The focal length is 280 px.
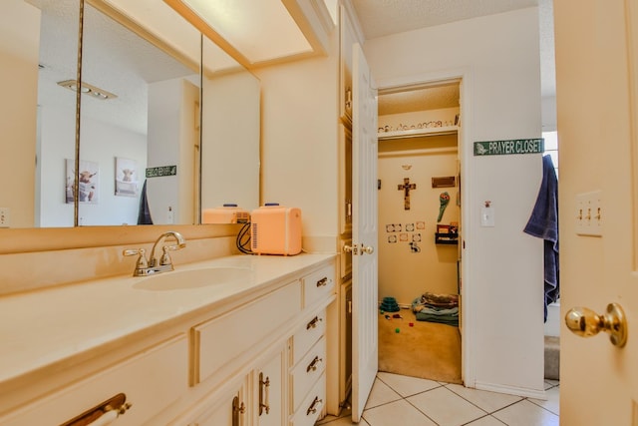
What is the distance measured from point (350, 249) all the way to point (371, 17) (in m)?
1.65

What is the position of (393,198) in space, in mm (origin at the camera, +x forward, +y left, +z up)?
(3770, -993, 200)

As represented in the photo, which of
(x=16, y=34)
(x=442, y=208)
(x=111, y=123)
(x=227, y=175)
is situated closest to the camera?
(x=16, y=34)

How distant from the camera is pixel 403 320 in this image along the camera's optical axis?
3.15 m

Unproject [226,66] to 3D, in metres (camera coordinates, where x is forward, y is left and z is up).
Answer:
(1.67, 0.55, 0.87)

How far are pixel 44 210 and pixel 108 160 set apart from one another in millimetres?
284

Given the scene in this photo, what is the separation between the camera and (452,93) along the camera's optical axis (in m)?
3.03

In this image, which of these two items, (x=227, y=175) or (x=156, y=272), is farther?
(x=227, y=175)

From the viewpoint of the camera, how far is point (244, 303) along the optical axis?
0.81 metres

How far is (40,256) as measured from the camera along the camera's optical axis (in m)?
0.82

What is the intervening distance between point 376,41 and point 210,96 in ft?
4.62

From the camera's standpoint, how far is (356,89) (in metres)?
1.52

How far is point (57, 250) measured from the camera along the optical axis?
2.84 ft

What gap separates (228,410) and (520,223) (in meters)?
1.96

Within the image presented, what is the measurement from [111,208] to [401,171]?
10.9 ft

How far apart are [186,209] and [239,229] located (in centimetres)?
36

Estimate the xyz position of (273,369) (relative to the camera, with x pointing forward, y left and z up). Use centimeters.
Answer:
(102, 16, -57)

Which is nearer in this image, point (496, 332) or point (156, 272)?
point (156, 272)

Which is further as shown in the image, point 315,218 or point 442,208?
point 442,208

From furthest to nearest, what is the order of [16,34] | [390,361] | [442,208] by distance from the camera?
1. [442,208]
2. [390,361]
3. [16,34]

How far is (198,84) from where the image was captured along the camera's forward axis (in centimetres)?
153

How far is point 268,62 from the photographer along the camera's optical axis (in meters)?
1.81

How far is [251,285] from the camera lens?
836 mm
